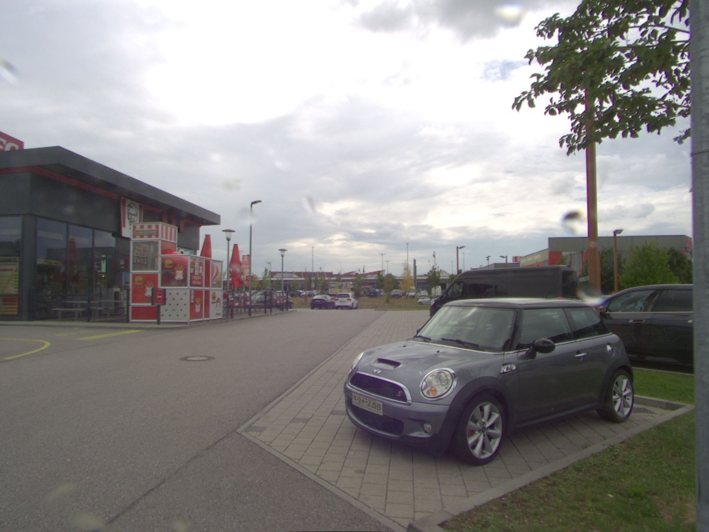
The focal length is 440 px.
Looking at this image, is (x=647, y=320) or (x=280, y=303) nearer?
(x=647, y=320)

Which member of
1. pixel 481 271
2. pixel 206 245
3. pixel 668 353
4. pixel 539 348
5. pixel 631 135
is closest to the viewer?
pixel 631 135

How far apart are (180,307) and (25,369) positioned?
871 centimetres

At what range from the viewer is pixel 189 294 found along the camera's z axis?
633 inches

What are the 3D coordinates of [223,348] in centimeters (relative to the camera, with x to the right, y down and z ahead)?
(-332, 202, 1084)

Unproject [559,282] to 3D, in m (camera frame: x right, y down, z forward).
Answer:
(8.14, 0.63, 17.68)

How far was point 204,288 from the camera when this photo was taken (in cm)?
1727

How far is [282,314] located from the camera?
25.9 metres

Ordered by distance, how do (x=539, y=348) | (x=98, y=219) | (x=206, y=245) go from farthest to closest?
(x=206, y=245) → (x=98, y=219) → (x=539, y=348)

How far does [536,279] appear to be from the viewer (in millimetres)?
18263

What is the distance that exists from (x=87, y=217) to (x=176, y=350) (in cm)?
1322

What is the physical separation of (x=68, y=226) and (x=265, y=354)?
14.1 meters

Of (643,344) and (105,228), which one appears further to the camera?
(105,228)

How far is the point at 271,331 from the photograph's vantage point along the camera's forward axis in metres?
15.5

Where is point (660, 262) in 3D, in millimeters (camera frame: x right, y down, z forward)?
(20073, -206, 29511)

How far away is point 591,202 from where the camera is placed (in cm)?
851

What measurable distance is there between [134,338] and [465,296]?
14290 mm

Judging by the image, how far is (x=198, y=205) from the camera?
27.6 m

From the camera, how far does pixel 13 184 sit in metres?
17.0

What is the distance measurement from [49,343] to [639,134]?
12.7 meters

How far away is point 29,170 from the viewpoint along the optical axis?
1683 cm

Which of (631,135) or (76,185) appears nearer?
(631,135)

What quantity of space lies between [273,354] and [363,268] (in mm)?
41464
